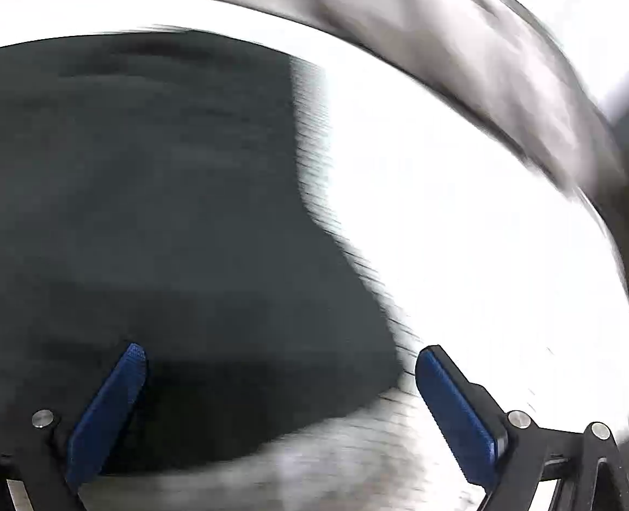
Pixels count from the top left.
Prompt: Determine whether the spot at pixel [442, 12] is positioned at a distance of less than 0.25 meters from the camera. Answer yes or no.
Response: no

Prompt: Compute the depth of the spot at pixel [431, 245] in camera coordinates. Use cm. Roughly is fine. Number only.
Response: 19

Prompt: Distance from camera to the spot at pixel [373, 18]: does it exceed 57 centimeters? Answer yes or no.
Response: no

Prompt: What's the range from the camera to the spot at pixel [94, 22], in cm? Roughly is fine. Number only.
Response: 20

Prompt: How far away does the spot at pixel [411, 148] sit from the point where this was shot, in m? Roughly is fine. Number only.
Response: 0.25

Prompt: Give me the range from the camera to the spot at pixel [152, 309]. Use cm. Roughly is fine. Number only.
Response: 10

